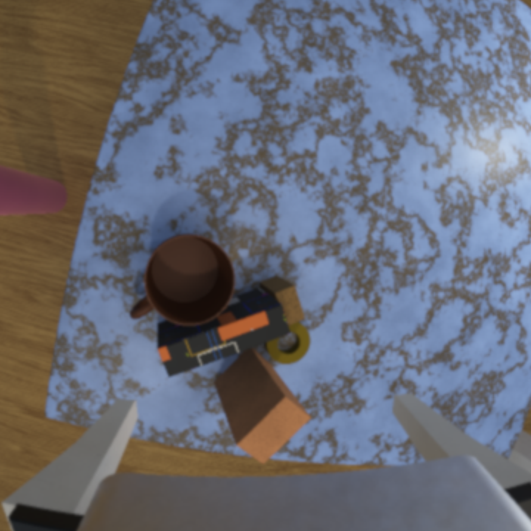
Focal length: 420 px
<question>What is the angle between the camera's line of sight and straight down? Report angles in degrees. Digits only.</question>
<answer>16</answer>
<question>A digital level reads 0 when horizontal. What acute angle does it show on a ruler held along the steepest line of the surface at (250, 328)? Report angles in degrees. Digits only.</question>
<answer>0</answer>
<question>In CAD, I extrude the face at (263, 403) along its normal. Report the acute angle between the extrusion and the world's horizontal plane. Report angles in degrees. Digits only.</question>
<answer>0</answer>
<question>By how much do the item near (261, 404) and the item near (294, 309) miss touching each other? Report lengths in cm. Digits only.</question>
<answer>5</answer>
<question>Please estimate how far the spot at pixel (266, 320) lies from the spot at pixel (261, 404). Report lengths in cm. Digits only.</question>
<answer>9</answer>
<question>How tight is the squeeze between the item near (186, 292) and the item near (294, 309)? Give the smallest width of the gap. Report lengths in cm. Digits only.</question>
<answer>5</answer>
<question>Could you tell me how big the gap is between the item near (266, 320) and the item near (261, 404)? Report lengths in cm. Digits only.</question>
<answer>4</answer>
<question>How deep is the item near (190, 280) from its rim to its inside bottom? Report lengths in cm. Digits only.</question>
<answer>8</answer>
